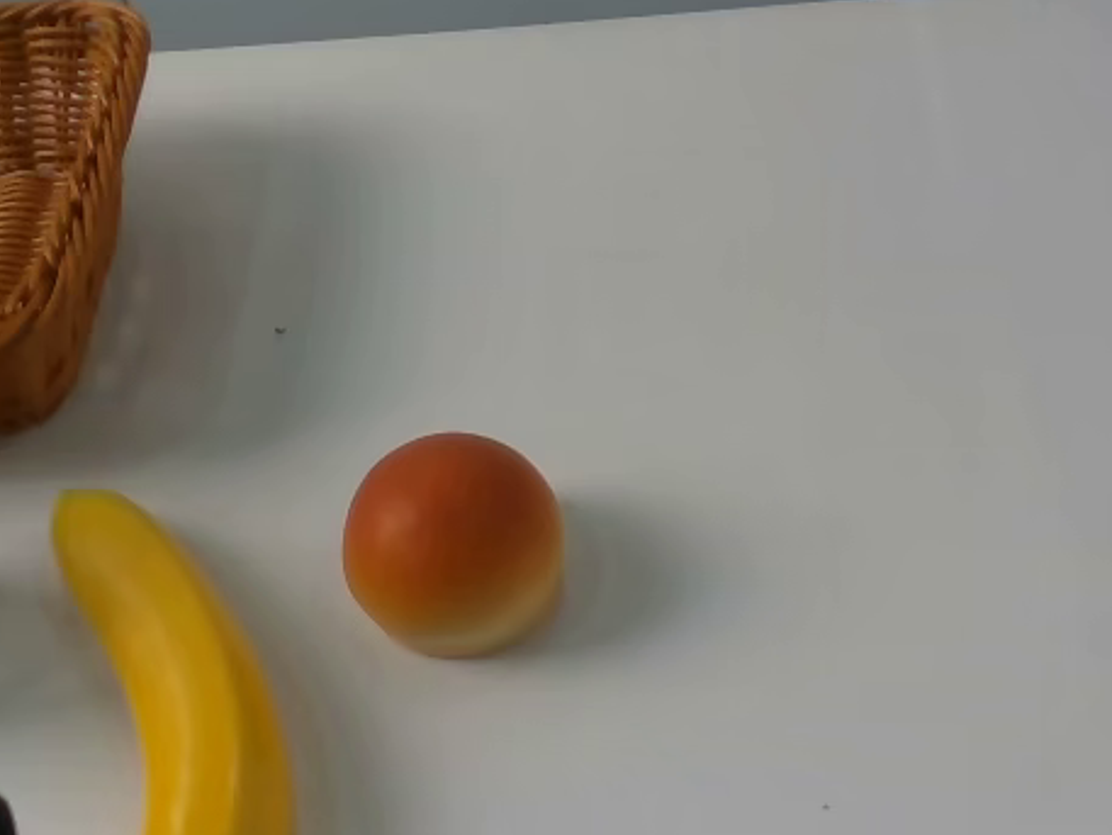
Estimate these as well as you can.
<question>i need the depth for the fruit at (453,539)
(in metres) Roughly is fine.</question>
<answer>I'd say 0.41m.</answer>
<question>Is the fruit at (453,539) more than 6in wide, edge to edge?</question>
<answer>No.</answer>
